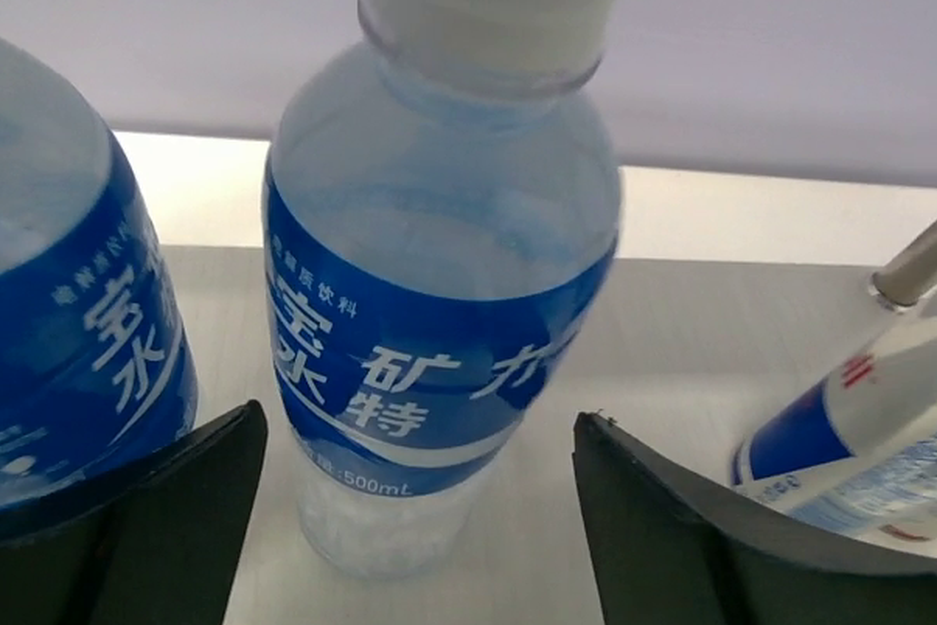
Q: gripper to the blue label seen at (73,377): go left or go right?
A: left
